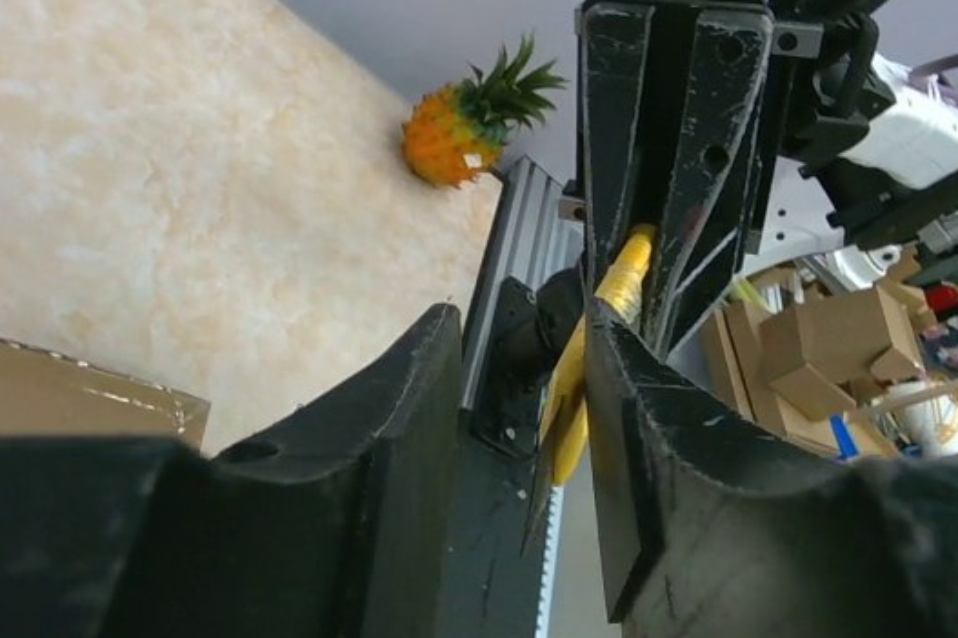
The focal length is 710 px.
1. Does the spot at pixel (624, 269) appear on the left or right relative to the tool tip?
Right.
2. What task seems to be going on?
Robot grippers seem to be handling or passing a slim yellow object beside a table.
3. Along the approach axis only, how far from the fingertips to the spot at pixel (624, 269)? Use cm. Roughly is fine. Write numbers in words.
Four centimetres.
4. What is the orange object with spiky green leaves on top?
It is a pineapple, possibly a decorative one.
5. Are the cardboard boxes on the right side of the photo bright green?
No, the cardboard boxes there are brown.
